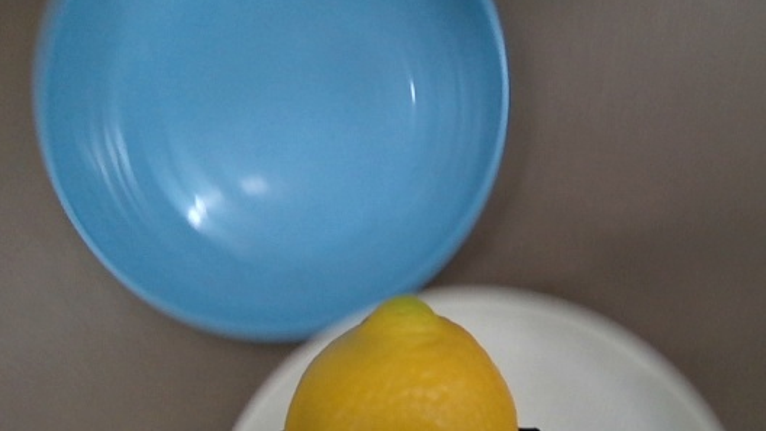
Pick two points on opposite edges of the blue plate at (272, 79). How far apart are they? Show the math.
Actual size ≈ 19.3 cm
Edges: (38, 119), (505, 119)
Size in the image = 505 − 38 = 467 px
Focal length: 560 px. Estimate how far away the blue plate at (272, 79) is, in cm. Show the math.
Depth = focal length × actual size ÷ size in the image = 560 × 19.3 ÷ 467 = 23.1 cm
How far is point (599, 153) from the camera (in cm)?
24.7
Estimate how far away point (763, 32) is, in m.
0.243
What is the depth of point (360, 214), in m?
0.243
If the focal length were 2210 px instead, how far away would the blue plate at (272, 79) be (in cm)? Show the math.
Depth = focal length × actual size ÷ size in the image = 2210 × 19.3 ÷ 467 = 91.3 cm
